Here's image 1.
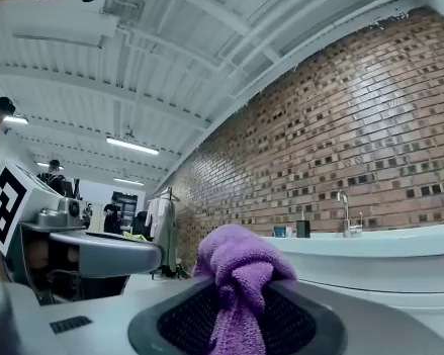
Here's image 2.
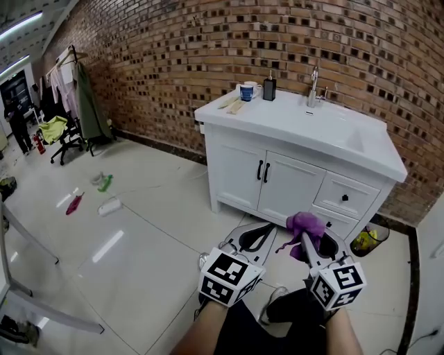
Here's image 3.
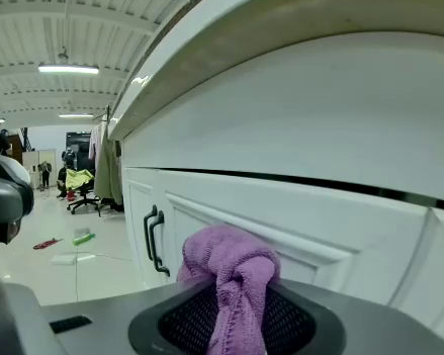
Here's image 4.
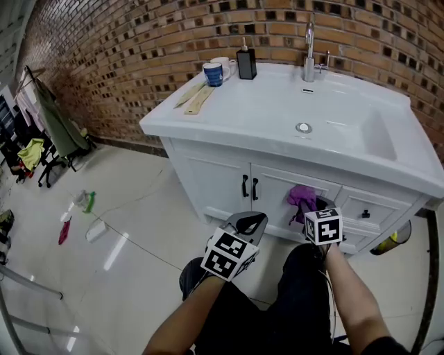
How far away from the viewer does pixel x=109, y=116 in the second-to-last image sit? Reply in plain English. Measured from the camera, pixel x=109, y=116 in the second-to-last image is 186 cm away.
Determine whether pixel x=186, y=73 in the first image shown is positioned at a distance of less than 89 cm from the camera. no
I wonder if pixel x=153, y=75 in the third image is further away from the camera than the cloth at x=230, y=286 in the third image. yes
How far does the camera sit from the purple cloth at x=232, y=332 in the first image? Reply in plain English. From the lens, the purple cloth at x=232, y=332 in the first image is about 6 cm away.
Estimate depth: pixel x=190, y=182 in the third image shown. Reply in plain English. Pixel x=190, y=182 in the third image shown is at a depth of 17 cm.
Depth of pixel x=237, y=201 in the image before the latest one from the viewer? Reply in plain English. The range from the camera to pixel x=237, y=201 in the image before the latest one is 12 cm.
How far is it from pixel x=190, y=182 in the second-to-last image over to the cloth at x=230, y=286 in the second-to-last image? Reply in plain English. Straight-line distance, pixel x=190, y=182 in the second-to-last image to the cloth at x=230, y=286 in the second-to-last image: 11 cm.
